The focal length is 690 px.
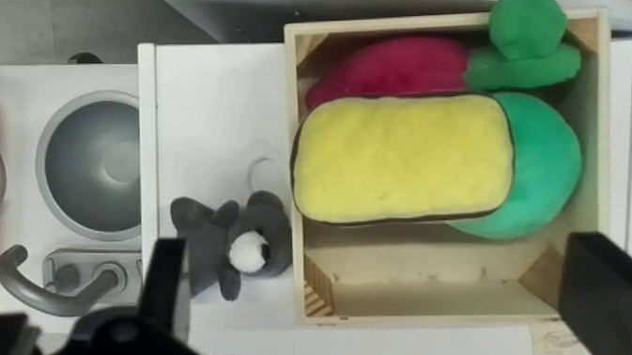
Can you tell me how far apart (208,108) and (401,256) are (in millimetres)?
124

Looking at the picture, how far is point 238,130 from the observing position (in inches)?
13.80

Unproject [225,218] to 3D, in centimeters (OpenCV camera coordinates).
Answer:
(-4.4, 2.0, 33.1)

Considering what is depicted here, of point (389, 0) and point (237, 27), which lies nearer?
point (389, 0)

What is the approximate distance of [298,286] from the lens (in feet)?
0.97

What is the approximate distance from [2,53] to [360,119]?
1.03 meters

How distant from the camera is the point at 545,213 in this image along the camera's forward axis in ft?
0.98

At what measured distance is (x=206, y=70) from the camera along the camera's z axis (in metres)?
0.35

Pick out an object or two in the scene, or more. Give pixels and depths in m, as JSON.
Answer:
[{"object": "rounded green soft toy", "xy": [546, 165], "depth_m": 0.289}]

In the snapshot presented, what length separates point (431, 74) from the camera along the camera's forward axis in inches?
11.41

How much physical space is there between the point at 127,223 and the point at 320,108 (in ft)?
1.63

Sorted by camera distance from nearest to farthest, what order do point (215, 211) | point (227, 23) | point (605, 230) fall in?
point (605, 230) → point (215, 211) → point (227, 23)

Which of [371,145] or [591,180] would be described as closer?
[371,145]

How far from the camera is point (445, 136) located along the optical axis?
0.836ft

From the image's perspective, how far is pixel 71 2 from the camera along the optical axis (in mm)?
1110

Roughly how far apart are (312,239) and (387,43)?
108 millimetres

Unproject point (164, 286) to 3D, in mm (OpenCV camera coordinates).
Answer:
(-29, 21, 130)

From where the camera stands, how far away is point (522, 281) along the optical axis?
0.35 m
